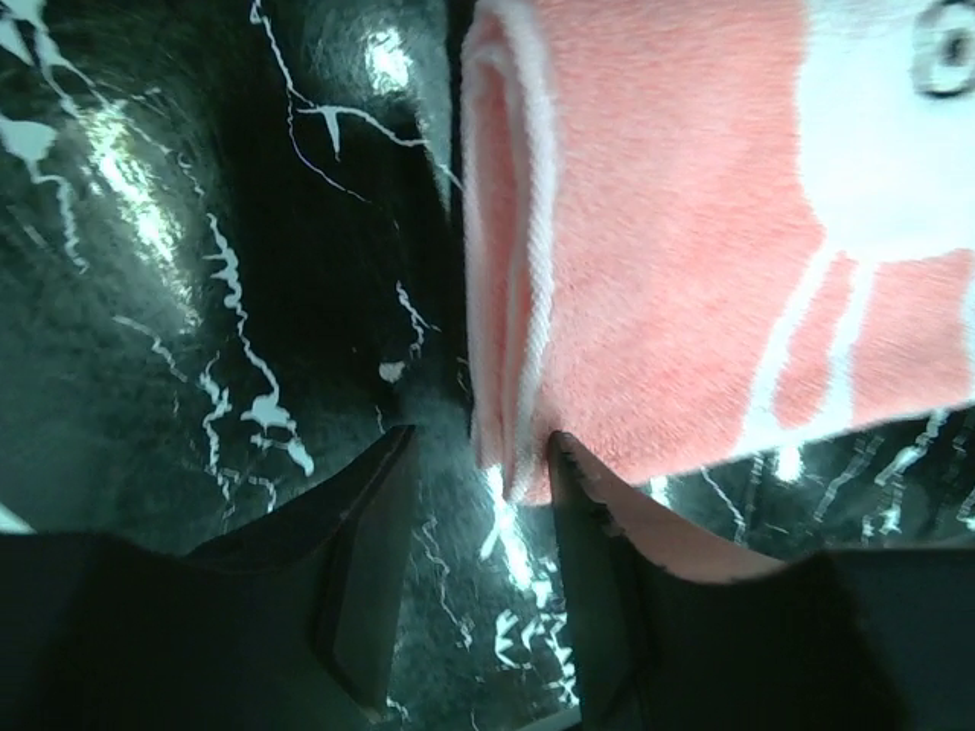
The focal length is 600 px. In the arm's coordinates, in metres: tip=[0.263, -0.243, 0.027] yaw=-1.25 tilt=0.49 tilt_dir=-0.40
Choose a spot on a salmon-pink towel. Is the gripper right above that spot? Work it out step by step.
Salmon-pink towel: at (719, 194)
Going straight down, the gripper lands at: (482, 448)
Error right in the picture ≈ 0.049 m
Error up in the picture ≈ 0.062 m
Picture right, in the arm's axes = (cos(yaw), sin(yaw)) = (cos(-1.25), sin(-1.25)) = (0.315, -0.949)
Picture up, in the arm's axes = (-sin(yaw), cos(yaw)) = (0.949, 0.315)
Move = error right · picture right + error up · picture up = 0.049 · (0.315, -0.949) + 0.062 · (0.949, 0.315) = (0.074, -0.027) m
New position = tip + move = (0.263, -0.243) + (0.074, -0.027) = (0.337, -0.270) m
Distance to move = √(0.074² + (-0.027)²) = 0.079 m
Lined up (within 0.02 m)? 0.079 ≥ 0.02, so no
